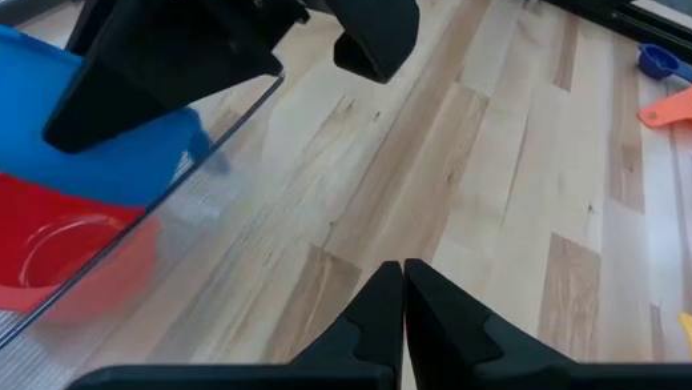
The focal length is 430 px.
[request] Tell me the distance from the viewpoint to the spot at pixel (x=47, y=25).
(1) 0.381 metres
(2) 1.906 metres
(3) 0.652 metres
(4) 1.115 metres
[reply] 1
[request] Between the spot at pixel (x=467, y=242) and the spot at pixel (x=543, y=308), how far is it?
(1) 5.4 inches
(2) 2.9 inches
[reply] 2
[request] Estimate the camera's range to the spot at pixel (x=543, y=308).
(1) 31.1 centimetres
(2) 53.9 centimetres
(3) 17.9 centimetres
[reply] 1
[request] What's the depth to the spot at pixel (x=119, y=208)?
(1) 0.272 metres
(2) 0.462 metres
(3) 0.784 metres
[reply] 1
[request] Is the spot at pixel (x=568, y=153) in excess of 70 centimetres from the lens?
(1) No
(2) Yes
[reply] 1
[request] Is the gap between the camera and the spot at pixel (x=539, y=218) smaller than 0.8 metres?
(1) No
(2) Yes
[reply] 2
